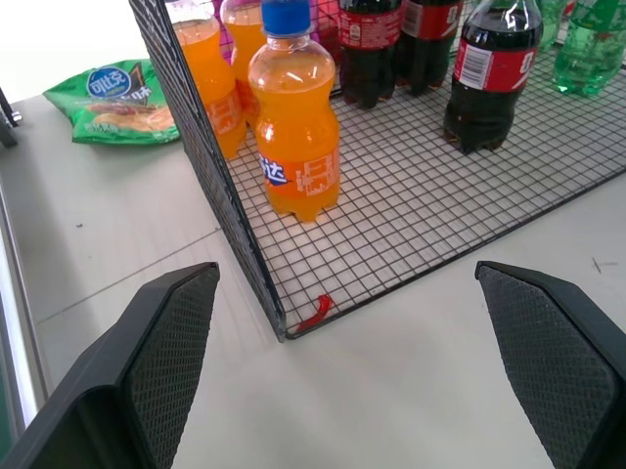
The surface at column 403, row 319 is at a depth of 248 millimeters.
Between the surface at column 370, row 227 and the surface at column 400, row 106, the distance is 180 millimeters.
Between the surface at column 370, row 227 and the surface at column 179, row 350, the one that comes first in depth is the surface at column 179, row 350.
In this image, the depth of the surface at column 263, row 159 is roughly 276 millimeters.
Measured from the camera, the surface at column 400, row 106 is 413 millimeters away.
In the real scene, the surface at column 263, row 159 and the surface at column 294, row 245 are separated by 70 millimeters, point to point.
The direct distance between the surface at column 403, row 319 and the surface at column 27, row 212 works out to 343 millimeters.
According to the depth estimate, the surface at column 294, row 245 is 299 millimeters from the camera.
